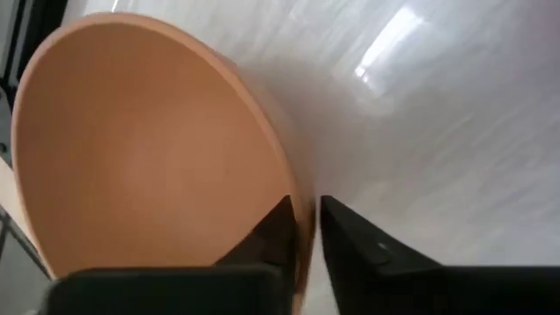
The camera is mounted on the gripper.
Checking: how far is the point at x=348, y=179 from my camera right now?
About 0.16 m.
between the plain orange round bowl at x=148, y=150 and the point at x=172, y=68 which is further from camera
The plain orange round bowl at x=148, y=150.
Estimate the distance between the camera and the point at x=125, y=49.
About 0.11 m.
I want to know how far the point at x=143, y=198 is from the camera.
About 0.17 m.
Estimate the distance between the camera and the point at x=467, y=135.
About 0.13 m.
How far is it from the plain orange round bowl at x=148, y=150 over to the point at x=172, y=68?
About 0.06 m.
